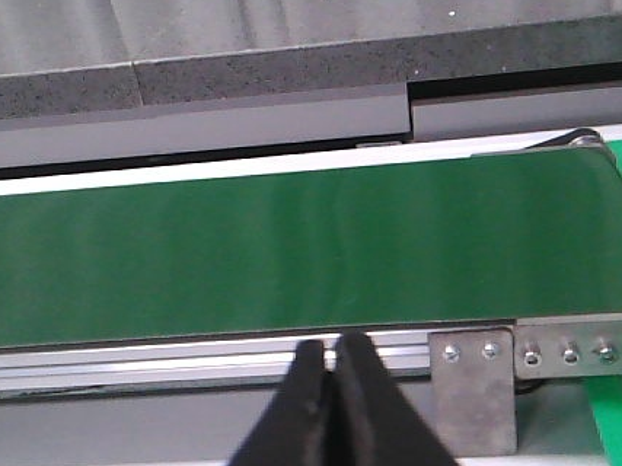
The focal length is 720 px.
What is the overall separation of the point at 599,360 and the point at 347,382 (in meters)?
0.22

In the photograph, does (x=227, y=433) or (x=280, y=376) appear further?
(x=227, y=433)

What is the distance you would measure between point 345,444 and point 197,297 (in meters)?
0.25

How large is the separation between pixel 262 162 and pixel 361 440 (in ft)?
1.76

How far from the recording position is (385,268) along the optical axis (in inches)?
13.02

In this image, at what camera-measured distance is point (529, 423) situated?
1.095 feet

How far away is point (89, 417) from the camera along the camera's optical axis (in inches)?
14.80

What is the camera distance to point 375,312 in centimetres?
30.3

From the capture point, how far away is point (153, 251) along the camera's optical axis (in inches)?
14.58

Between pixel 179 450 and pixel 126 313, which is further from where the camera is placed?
pixel 179 450

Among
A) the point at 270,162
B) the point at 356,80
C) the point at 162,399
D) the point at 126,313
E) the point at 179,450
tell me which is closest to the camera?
the point at 126,313

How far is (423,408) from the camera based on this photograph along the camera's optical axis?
32.5 cm

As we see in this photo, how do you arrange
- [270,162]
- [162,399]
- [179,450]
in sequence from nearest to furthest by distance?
[179,450] < [162,399] < [270,162]

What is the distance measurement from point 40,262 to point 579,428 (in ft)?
0.90

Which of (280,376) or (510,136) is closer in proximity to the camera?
(280,376)

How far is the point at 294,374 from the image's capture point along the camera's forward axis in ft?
0.33

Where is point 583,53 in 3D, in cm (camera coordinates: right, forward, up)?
(21.0, 54.4, 13.8)

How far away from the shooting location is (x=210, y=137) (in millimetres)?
618

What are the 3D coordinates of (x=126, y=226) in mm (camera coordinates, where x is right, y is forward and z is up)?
(-101, 396, 4)

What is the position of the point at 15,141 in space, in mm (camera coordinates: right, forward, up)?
(-257, 629, 79)

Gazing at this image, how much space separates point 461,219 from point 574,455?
118 millimetres

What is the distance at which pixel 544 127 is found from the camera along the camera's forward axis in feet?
1.96
